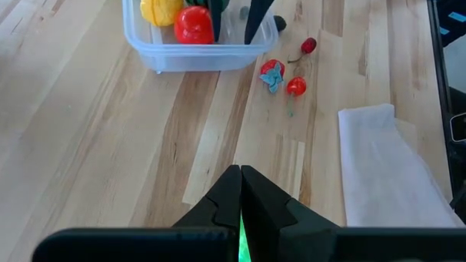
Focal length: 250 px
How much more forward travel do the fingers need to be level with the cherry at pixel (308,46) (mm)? ~290 millimetres
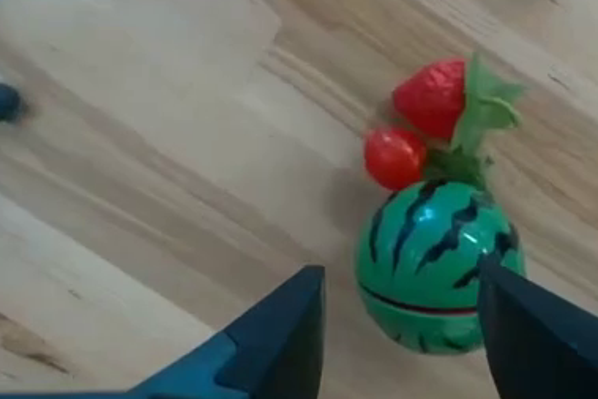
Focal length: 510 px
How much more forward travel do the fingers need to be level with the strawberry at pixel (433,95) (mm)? ~98 millimetres
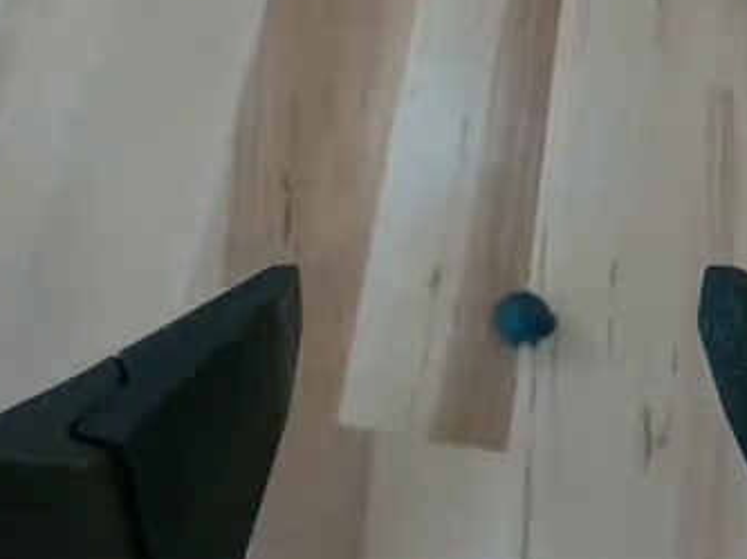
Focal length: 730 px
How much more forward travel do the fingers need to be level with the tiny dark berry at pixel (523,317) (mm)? ~67 millimetres
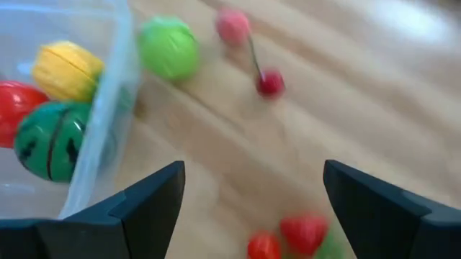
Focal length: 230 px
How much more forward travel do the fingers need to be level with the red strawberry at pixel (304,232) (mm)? ~33 millimetres
